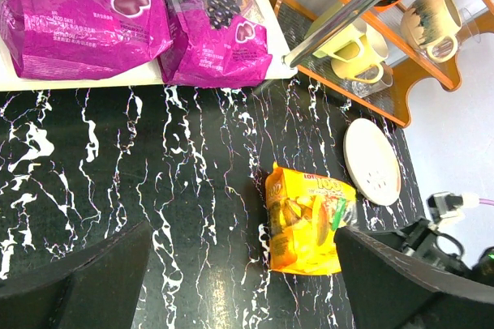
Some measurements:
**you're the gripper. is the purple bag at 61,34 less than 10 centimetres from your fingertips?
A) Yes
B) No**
B

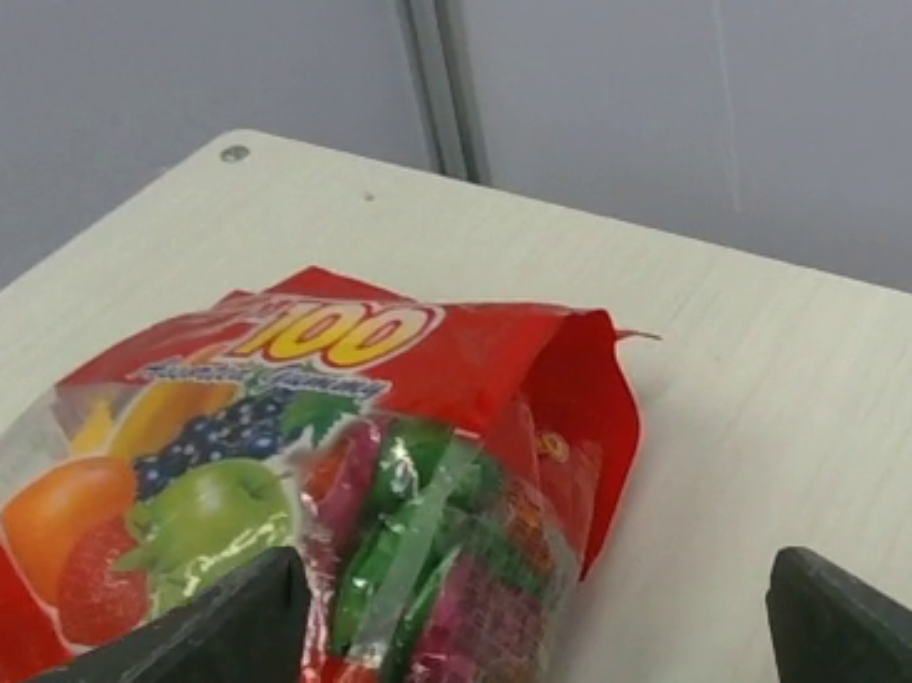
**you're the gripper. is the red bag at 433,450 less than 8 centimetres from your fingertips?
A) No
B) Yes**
B

